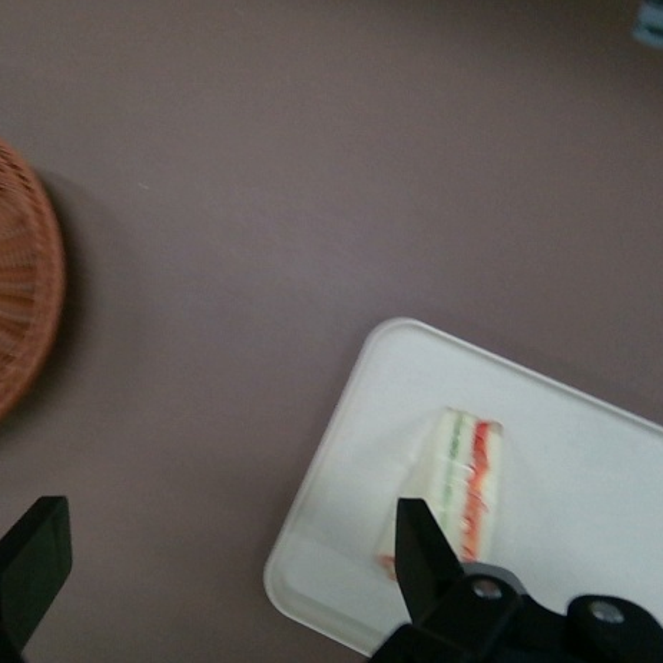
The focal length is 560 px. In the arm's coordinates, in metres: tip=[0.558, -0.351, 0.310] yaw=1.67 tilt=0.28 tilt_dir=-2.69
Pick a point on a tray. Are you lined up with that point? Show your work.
Tray: pixel (597, 521)
Where the gripper would land: (299, 423)
Offset right in the picture ~ 0.236 m
Offset up in the picture ~ -0.079 m
Picture right, in the arm's axes = (cos(yaw), sin(yaw)) = (cos(1.67), sin(1.67)) = (-0.099, 0.995)
Picture up, in the arm's axes = (-sin(yaw), cos(yaw)) = (-0.995, -0.099)
Move = offset right * picture right + offset up * picture up = 0.236 * (-0.099, 0.995) + (-0.079) * (-0.995, -0.099) = (0.055, 0.243) m
Target = tip + move = (0.558, -0.351) + (0.055, 0.243) = (0.613, -0.108) m
Distance to move = sqrt(0.055**2 + 0.243**2) = 0.249 m
Lined up (within 0.02 m)? 0.249 >= 0.02, so no
